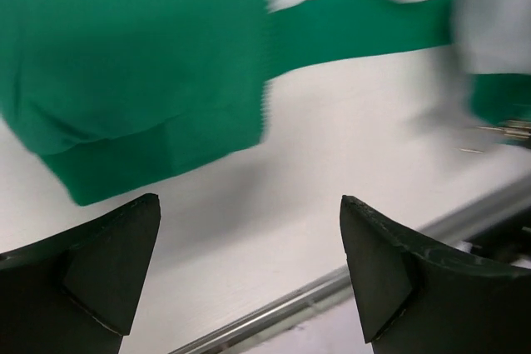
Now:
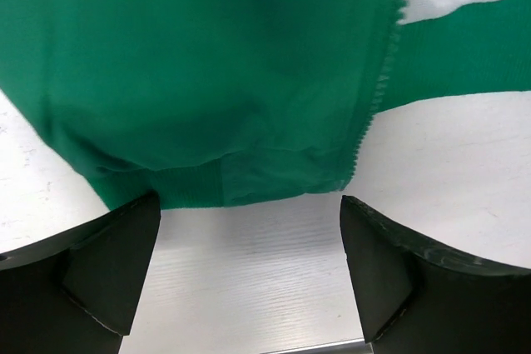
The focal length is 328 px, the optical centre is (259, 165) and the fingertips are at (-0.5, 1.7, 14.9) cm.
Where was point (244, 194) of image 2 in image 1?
[188, 159]
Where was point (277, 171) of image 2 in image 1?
[210, 132]
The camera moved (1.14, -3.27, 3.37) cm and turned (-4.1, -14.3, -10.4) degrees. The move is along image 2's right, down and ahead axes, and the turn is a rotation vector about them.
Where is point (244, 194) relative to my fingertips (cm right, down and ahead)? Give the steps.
Match in image 1: (188, 159)
Lens distortion: small
Without the rotation = (188, 159) rotated by (4.1, 14.3, 10.4) degrees = (275, 131)
Disparity in y = 131 - 194 = -63 px
Pixels from centre = 131 - 165 = -34 px
Depth = (focal length * move down - pixels from centre * move ahead) / disparity = (328 * (-3.27) - (-34) * 3.37) / (-63) = (-1072.56 - (-114.58)) / (-63) = -957.98 / (-63) = 15.2 cm
Right of the camera = (x - centre x) * depth / focal length = (244 - 259) * 15.2 / 328 = -0.7 cm
Down from the camera = (y - centre y) * depth / focal length = (194 - 165) * 15.2 / 328 = 1.3 cm
Offset = (right, down, depth) - fingertips = (-0.7, 1.3, 15.2) - (-0.5, 1.7, 14.9) = (-0.2, -0.4, 0.3) cm
Would the fingertips close on that exact spot? yes
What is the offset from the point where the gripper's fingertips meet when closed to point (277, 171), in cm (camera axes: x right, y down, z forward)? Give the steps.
Match in image 1: (210, 132)
Lens distortion: small
Without the rotation = (210, 132) rotated by (4.1, 14.3, 10.4) degrees = (301, 107)
Disparity in y = 107 - 171 = -64 px
Pixels from centre = 107 - 165 = -58 px
Depth = (focal length * move down - pixels from centre * move ahead) / disparity = (328 * (-3.27) - (-58) * 3.37) / (-64) = (-1072.56 - (-195.46)) / (-64) = -877.1 / (-64) = 13.7 cm
Right of the camera = (x - centre x) * depth / focal length = (277 - 259) * 13.7 / 328 = 0.8 cm
Down from the camera = (y - centre y) * depth / focal length = (171 - 165) * 13.7 / 328 = 0.3 cm
Offset = (right, down, depth) - fingertips = (0.8, 0.3, 13.7) - (-0.5, 1.7, 14.9) = (1.3, -1.4, -1.2) cm
Would the fingertips close on that exact spot? no
